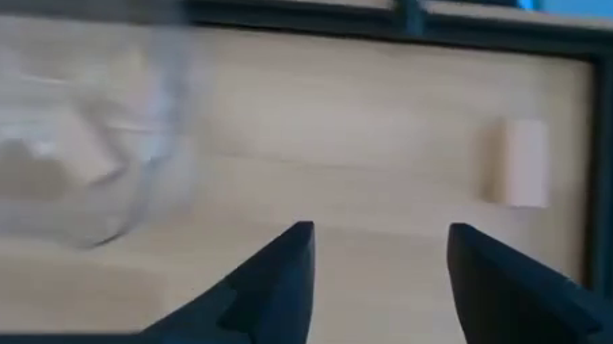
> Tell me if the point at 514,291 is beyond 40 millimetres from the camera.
Yes.
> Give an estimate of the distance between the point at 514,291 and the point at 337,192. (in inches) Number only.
11.0
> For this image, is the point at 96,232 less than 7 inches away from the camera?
No.
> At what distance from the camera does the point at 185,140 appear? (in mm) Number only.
365
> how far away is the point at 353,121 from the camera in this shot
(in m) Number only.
0.353
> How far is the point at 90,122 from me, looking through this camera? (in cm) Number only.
36.7
